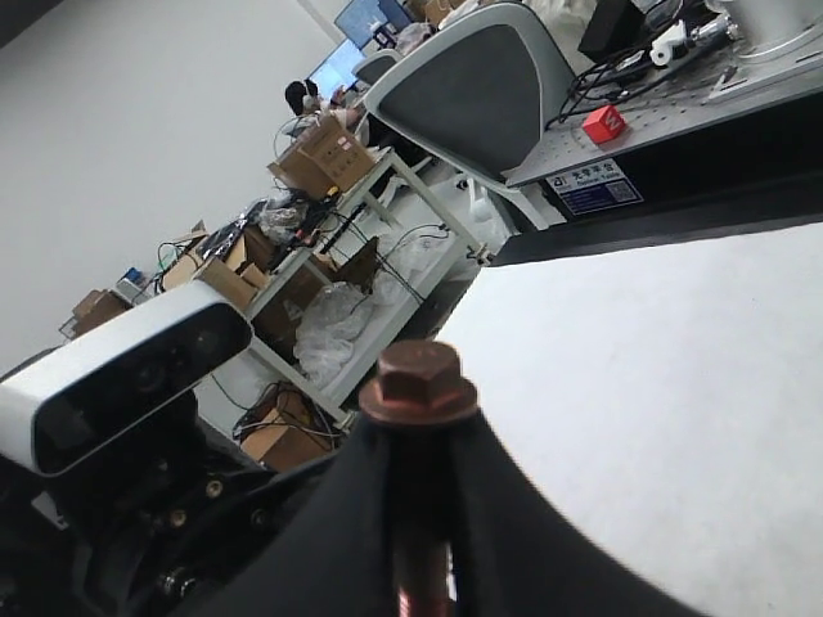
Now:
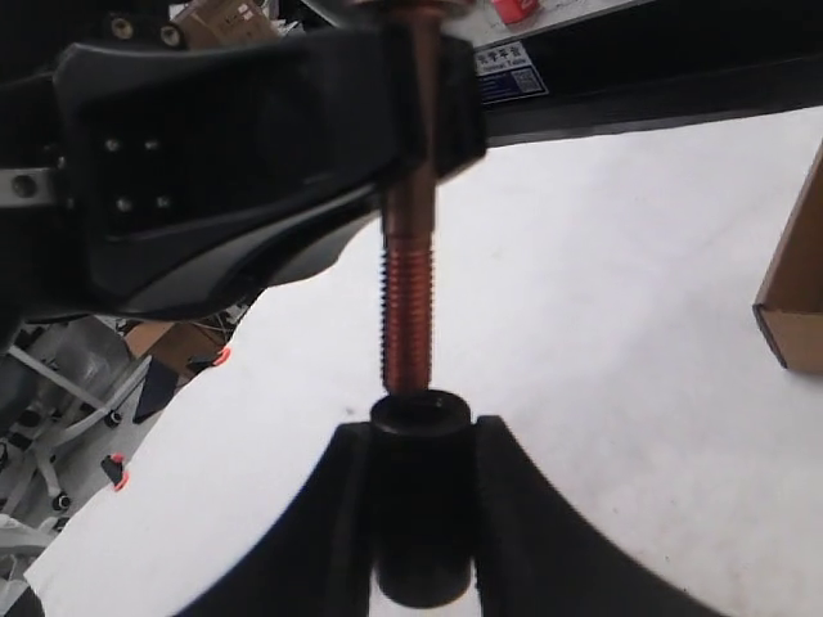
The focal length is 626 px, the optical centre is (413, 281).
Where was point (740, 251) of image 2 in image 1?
out of view
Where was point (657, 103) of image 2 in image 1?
[756, 207]
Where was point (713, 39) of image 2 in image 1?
[803, 145]
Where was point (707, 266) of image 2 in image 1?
out of view
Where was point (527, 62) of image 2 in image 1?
[621, 175]
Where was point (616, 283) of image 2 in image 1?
[738, 383]
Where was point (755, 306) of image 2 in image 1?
out of view
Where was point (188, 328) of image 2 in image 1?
[295, 437]
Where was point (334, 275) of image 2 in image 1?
hidden
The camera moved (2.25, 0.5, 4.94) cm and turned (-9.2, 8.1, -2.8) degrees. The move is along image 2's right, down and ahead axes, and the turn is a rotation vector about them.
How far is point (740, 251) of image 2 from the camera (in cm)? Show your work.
Match in image 1: out of view, so can't triangulate
Depth by eye ≈ 38.0 cm
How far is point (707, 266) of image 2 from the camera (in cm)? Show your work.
Match in image 1: out of view, so can't triangulate
Depth by eye ≈ 38.7 cm
